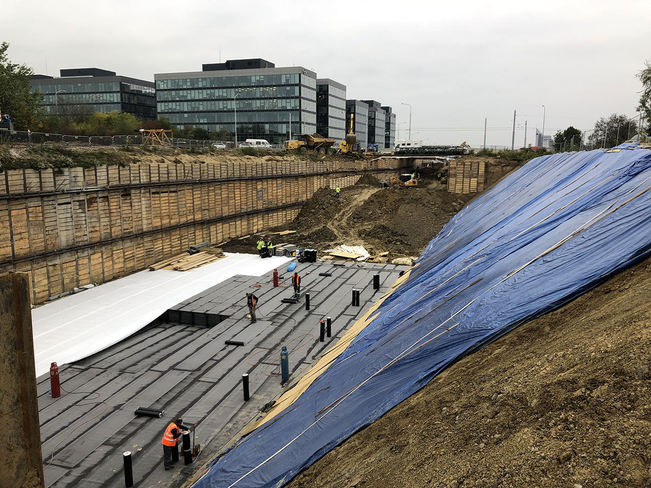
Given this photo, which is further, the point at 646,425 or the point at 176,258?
the point at 176,258

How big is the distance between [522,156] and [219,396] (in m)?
37.4

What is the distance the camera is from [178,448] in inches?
331

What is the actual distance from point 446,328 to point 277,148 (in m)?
43.0

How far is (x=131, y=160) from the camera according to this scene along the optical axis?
25422 mm

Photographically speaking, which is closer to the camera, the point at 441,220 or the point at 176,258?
the point at 176,258

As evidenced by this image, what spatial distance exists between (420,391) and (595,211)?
5.07m

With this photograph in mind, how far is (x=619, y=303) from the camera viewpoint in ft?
17.0

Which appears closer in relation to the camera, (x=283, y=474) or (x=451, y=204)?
(x=283, y=474)

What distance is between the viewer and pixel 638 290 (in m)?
5.21

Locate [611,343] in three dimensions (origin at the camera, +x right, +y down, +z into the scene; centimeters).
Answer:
(282, 99, 437)

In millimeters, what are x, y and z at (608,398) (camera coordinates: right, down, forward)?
(2382, 1299, 3727)

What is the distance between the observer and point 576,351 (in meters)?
4.61

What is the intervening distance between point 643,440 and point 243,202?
29469 mm

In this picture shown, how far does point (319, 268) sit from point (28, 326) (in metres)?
18.1

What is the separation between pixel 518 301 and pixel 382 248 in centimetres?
2132

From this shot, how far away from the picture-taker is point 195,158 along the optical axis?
105ft

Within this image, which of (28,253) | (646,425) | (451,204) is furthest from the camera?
(451,204)

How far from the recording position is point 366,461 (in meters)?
4.86

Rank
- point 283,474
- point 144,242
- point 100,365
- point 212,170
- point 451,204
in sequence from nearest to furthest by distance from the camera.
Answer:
1. point 283,474
2. point 100,365
3. point 144,242
4. point 212,170
5. point 451,204

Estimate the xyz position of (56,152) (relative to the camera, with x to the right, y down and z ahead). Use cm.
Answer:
(-1251, -425, 2061)

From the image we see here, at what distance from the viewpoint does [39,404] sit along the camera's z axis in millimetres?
10297

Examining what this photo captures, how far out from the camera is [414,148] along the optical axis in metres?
62.7
